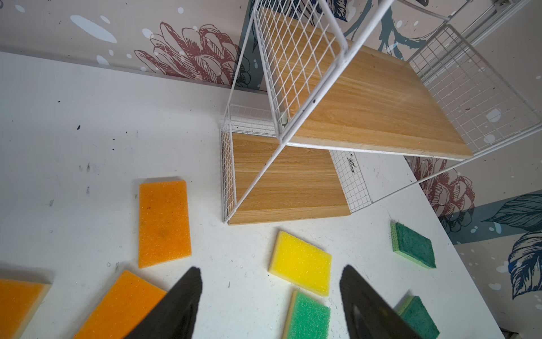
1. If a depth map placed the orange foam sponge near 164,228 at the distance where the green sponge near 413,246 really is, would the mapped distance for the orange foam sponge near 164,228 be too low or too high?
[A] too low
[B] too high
[B]
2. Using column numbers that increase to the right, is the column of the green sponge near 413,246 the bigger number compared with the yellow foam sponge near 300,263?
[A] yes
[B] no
[A]
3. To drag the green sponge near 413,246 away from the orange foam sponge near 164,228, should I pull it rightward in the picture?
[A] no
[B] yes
[B]
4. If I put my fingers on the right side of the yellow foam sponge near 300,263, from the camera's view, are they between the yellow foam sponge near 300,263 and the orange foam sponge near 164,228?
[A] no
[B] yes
[A]
